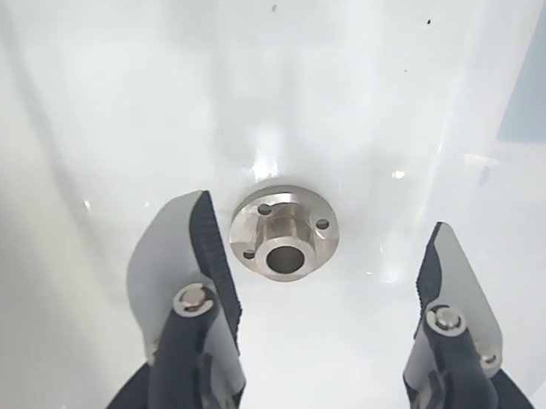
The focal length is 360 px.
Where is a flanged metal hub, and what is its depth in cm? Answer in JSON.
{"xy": [284, 234], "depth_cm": 16.3}
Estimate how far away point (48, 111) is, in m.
0.14
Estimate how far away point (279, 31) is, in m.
0.13
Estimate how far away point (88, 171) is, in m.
0.16
